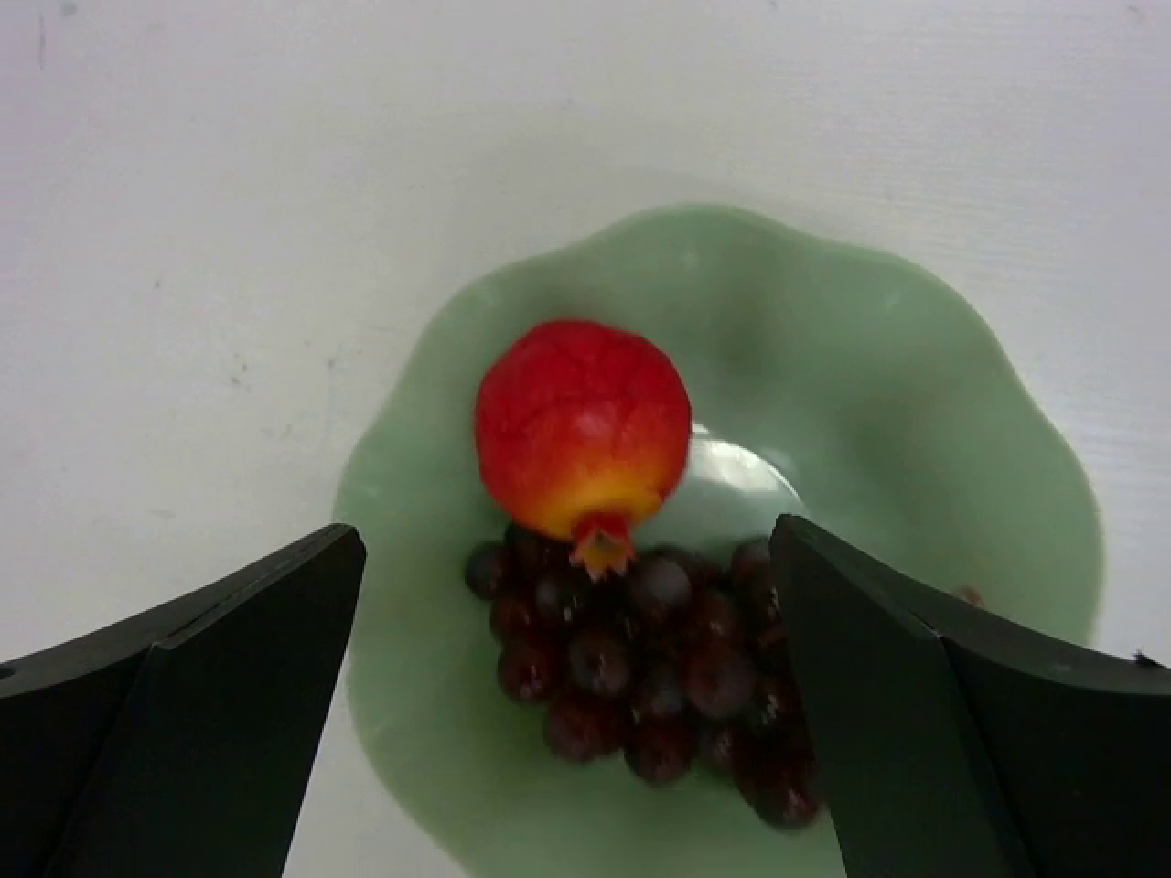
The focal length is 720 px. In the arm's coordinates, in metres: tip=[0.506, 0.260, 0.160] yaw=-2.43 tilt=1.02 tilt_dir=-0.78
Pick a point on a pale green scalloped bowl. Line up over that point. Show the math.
Pale green scalloped bowl: pixel (915, 421)
Going straight down, the gripper lands at: (601, 541)
Error right in the image ≈ 0.099 m
Error up in the image ≈ 0.037 m
Image right, in the arm's axes = (cos(yaw), sin(yaw)) = (cos(-2.43), sin(-2.43)) = (-0.757, -0.653)
Image up, in the arm's axes = (-sin(yaw), cos(yaw)) = (0.653, -0.757)
Move = error right × image right + error up × image up = 0.099 × (-0.757, -0.653) + 0.037 × (0.653, -0.757) = (-0.051, -0.093) m
New position = tip + move = (0.506, 0.260) + (-0.051, -0.093) = (0.455, 0.167) m
Distance to move = √((-0.051)² + (-0.093)²) = 0.106 m
Lined up already (within 0.02 m)? 0.106 ≥ 0.02, so no
